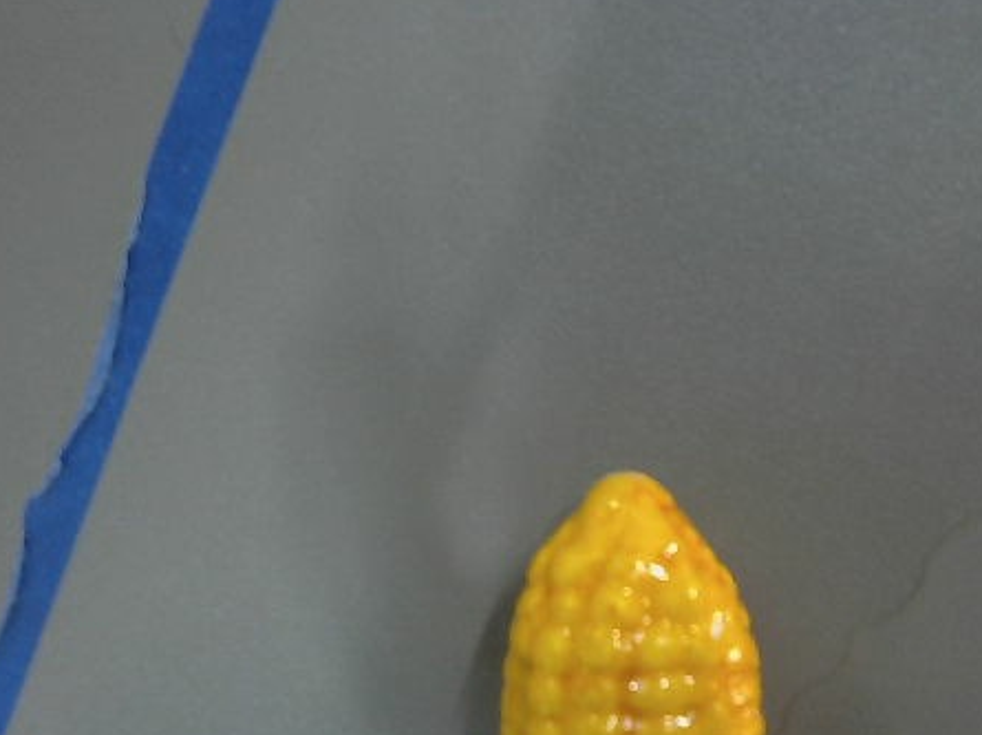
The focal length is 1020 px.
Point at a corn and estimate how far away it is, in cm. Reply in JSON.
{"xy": [632, 685], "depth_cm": 12.3}
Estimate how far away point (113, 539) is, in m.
0.167
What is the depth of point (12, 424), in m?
0.167
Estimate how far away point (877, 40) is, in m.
0.146
